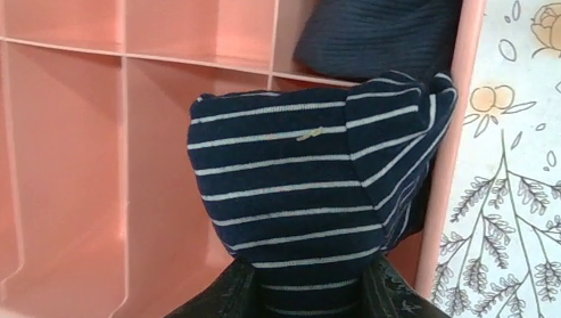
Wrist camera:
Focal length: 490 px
The camera's distance to point (105, 222) comes out to 26.5 centimetres.
Seen from the camera, point (236, 280) lies at a depth of 11.0 centimetres.
From the viewpoint, point (105, 195) is farther than point (154, 295) by approximately 4.3 centimetres.
Going straight from point (143, 295) to point (412, 308) covers 15.8 centimetres.
Taking point (313, 173) as the reference, point (143, 295) is farther away by 10.1 centimetres.
